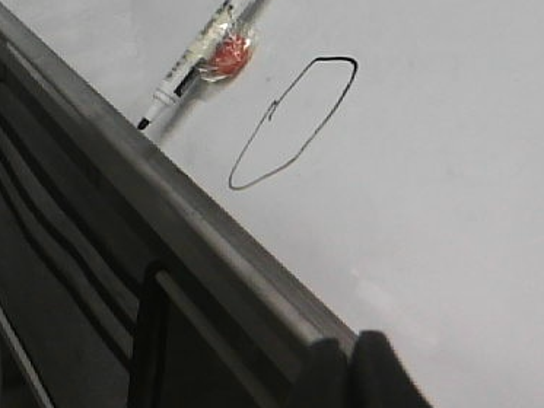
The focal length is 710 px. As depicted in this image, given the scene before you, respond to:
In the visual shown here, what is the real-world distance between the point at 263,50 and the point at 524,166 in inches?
7.88

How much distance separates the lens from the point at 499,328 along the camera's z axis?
284 mm

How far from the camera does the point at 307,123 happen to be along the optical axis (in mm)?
400

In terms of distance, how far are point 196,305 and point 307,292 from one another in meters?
0.185

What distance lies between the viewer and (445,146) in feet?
1.113

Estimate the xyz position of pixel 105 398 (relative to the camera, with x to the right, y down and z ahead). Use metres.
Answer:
(-0.151, 0.178, 0.683)

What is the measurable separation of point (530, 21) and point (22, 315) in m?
0.735

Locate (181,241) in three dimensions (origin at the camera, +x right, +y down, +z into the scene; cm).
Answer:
(-5.3, 2.2, 43.0)

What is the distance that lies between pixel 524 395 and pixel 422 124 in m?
0.144

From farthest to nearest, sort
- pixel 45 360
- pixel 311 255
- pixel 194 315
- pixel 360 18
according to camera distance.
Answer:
1. pixel 45 360
2. pixel 194 315
3. pixel 360 18
4. pixel 311 255

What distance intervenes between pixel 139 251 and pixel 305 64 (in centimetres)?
22.4

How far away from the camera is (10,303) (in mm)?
948

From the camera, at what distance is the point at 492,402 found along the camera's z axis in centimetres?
27.3

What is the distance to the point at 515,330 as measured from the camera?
28.0 cm

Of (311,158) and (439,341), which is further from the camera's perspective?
(311,158)

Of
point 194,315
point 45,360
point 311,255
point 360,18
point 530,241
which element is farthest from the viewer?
point 45,360

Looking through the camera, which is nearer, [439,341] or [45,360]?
[439,341]

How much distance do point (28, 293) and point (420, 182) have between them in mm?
632

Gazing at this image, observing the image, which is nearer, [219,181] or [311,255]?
[311,255]

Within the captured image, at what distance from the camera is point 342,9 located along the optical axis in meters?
0.425

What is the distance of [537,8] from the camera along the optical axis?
344 mm

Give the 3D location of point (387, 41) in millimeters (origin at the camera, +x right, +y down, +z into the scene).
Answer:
(64, -91, 392)

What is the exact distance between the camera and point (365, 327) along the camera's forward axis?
1.054ft
